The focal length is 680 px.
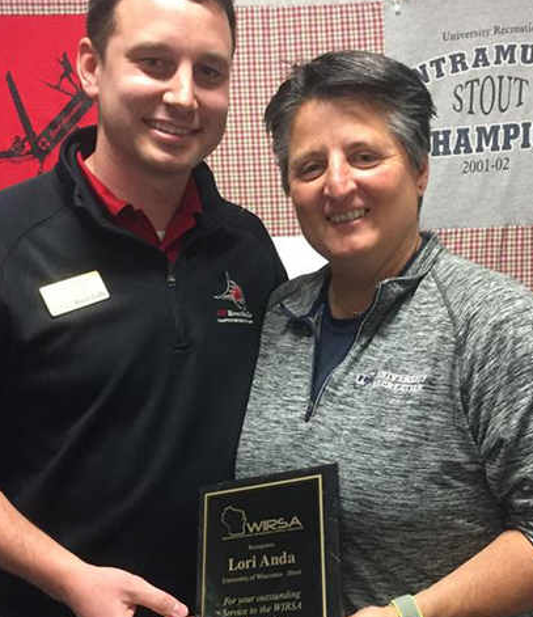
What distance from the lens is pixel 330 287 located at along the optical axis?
45.1 inches

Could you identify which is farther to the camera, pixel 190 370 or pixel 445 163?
pixel 445 163

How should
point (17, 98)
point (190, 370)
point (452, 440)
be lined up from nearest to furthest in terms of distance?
1. point (452, 440)
2. point (190, 370)
3. point (17, 98)

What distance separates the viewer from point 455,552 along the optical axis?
0.92 metres

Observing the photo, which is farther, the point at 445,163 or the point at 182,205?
the point at 445,163

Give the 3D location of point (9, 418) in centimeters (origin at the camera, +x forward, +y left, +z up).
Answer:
(108, 40, -17)

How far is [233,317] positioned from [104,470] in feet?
1.06

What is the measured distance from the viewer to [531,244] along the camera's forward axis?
1.50m

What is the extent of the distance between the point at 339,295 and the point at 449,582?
46 cm

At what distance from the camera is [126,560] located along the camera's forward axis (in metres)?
1.04

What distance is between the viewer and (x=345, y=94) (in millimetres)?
1006

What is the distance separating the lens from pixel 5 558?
3.16 ft

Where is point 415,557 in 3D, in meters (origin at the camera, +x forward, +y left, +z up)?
(0.92, -0.21, -0.34)

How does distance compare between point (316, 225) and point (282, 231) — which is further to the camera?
point (282, 231)

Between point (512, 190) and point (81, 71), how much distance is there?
918 millimetres

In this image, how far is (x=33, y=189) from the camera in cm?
113

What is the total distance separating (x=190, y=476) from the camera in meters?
1.05

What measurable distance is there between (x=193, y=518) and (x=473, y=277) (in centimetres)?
56

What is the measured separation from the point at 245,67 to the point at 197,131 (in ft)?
1.56

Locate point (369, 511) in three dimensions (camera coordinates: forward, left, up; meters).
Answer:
(0.92, -0.14, -0.28)

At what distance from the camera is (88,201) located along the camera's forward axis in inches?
42.4

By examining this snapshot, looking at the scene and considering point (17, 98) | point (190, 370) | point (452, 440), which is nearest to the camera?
point (452, 440)

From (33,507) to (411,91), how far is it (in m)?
0.85
